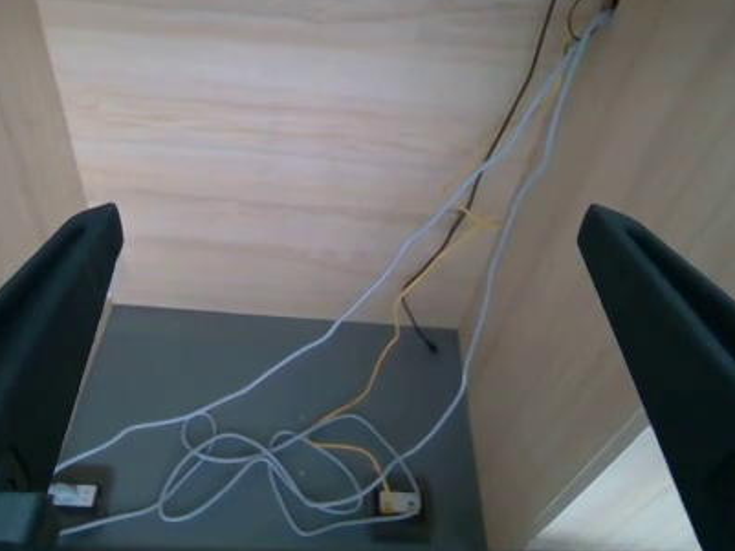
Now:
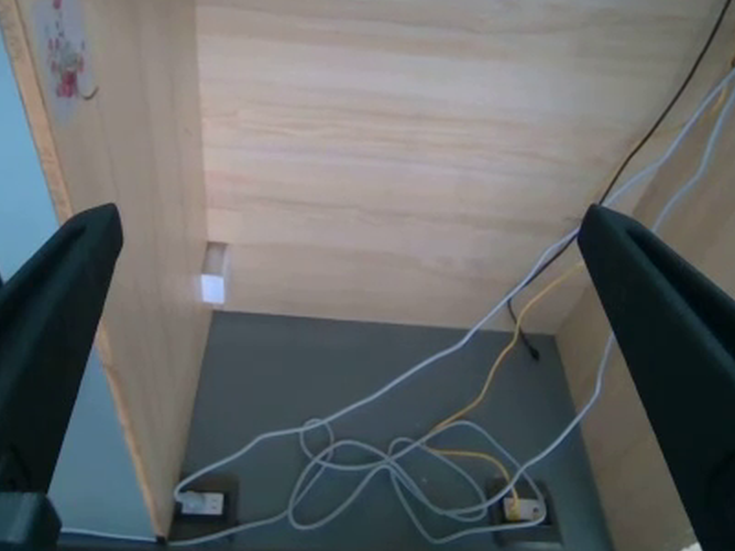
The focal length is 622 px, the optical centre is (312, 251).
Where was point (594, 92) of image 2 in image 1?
[445, 81]
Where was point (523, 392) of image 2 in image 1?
[415, 387]
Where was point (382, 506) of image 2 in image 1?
[254, 498]
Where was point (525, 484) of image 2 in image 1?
[402, 477]
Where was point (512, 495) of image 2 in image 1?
[383, 487]
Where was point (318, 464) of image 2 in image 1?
[195, 456]
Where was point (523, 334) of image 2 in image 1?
[418, 327]
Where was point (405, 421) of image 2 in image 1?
[291, 414]
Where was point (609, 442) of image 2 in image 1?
[487, 436]
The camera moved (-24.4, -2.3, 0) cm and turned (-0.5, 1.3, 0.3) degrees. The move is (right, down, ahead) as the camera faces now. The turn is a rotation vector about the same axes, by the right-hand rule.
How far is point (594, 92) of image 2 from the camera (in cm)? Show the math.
In image 1: (445, 81)
Lens distortion: small
With the camera's turn undone = (445, 81) rotated by (0.5, -1.3, -0.3) degrees = (430, 75)
Parallax in x = 430 - 594 = -164 px
Pixels from centre = 430 - 312 = 118 px
Depth = (focal length * move right - pixels from centre * move ahead) / parallax = (622 * (-24.4) - 118 * 0) / (-164) = (-15176.8 - 0) / (-164) = -15176.8 / (-164) = 92.5 cm
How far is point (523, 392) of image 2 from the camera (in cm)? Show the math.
In image 1: (415, 387)
Lens distortion: small
With the camera's turn undone = (415, 387) rotated by (0.5, -1.3, -0.3) degrees = (401, 380)
Parallax in x = 401 - 523 = -122 px
Pixels from centre = 401 - 312 = 89 px
Depth = (focal length * move right - pixels from centre * move ahead) / parallax = (622 * (-24.4) - 89 * 0) / (-122) = (-15176.8 - 0) / (-122) = -15176.8 / (-122) = 124.4 cm
